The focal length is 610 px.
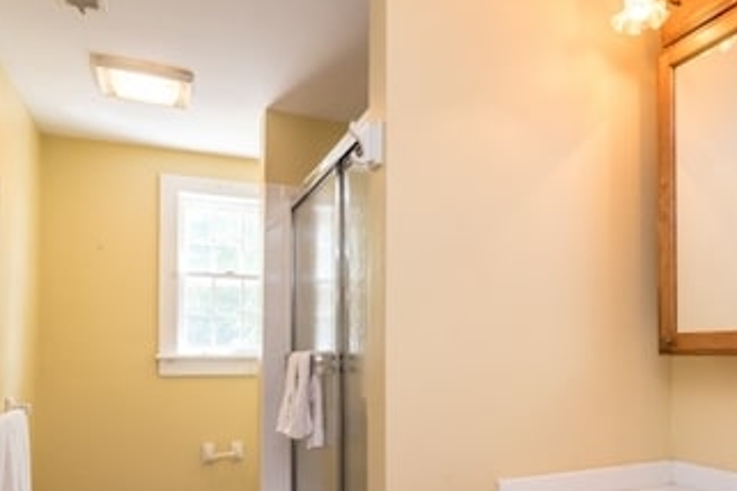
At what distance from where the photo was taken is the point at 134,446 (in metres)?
3.60

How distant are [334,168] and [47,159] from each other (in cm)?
203

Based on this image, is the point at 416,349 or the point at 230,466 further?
the point at 230,466

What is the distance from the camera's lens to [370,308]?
162 centimetres

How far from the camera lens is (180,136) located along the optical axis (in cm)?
372

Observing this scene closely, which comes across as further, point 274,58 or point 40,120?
point 40,120

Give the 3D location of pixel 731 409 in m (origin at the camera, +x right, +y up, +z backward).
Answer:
(1.01, -0.45, -1.52)

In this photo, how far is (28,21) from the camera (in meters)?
2.57

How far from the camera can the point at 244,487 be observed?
3704 millimetres

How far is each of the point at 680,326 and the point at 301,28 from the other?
1.72 metres

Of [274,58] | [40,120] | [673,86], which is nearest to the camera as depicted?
[673,86]

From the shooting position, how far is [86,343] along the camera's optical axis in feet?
12.0

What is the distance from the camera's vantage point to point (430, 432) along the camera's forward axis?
146 cm

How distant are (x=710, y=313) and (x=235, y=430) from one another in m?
2.96

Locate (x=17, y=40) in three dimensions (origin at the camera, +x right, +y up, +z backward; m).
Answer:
(-1.27, 0.73, -2.71)

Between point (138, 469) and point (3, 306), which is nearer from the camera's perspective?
point (3, 306)

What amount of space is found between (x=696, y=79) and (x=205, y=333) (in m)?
3.04

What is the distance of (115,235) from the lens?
3.78 metres

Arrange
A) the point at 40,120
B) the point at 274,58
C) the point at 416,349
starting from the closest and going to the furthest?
the point at 416,349 → the point at 274,58 → the point at 40,120

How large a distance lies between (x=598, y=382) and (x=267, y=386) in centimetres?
187

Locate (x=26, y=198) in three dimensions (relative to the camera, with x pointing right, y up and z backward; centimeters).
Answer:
(-160, 18, -336)

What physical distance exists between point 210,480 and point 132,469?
42 centimetres

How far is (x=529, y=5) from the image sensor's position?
172 cm
